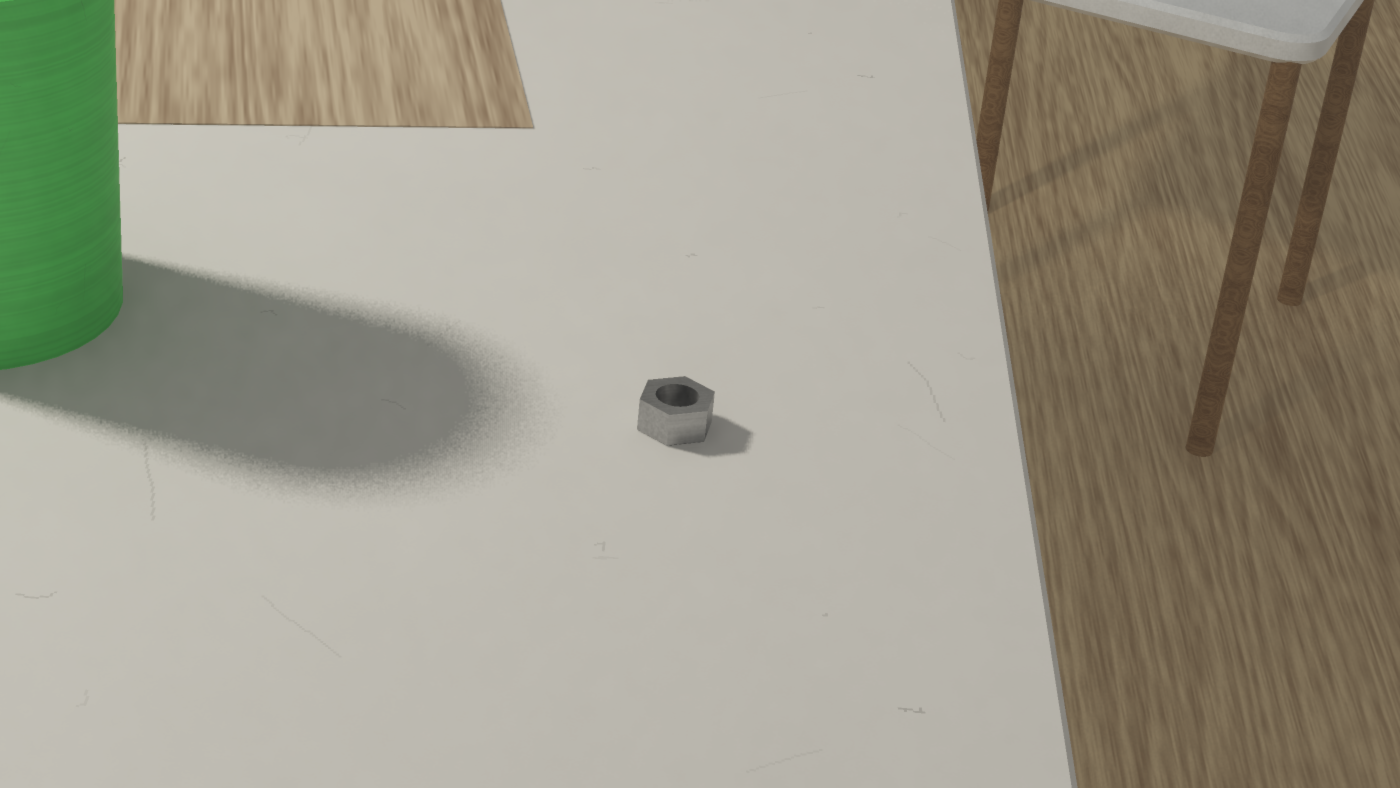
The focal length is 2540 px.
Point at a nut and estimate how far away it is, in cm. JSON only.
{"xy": [675, 410], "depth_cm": 69.8}
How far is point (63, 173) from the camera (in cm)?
68.8
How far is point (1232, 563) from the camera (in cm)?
240.6
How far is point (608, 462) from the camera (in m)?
0.692
